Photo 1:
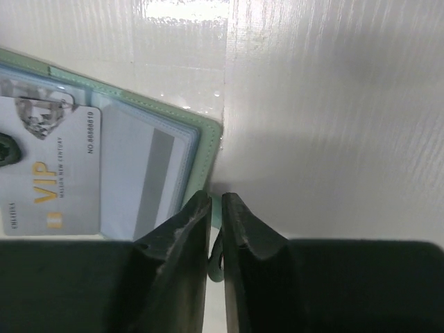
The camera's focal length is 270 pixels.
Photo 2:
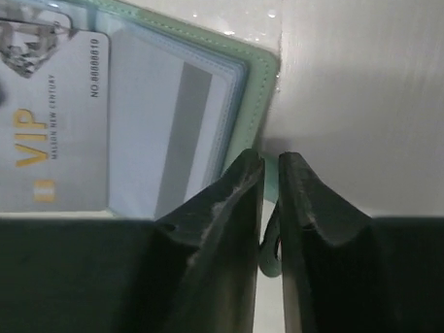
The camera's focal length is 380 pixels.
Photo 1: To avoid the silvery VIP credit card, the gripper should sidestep right.
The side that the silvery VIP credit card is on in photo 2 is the left.
